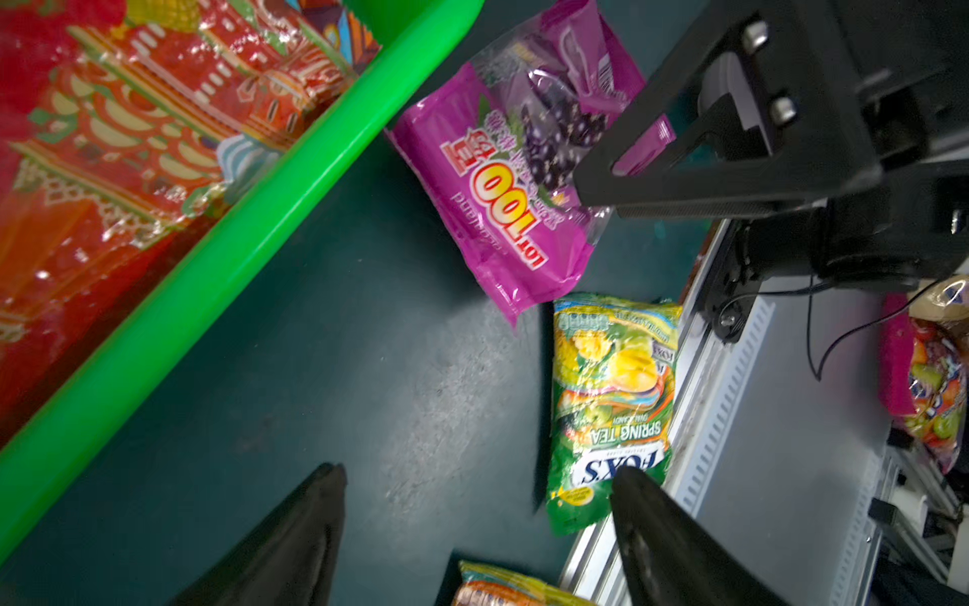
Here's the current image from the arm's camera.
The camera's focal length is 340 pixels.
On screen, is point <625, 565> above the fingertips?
no
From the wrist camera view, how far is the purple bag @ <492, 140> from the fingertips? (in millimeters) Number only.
156
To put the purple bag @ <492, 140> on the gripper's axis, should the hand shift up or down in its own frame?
up
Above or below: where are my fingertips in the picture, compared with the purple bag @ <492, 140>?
below
